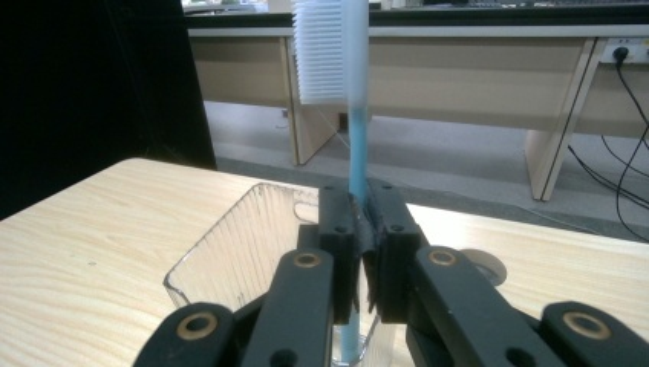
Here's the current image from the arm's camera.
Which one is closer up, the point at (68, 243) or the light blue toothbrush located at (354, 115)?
the light blue toothbrush located at (354, 115)
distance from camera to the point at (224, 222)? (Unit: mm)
about 202 millimetres
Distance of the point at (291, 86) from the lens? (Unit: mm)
about 1647 millimetres
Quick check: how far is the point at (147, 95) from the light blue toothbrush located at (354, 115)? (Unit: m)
about 1.458 metres
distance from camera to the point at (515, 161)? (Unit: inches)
about 71.5 inches
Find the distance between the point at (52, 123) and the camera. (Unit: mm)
about 1103 millimetres
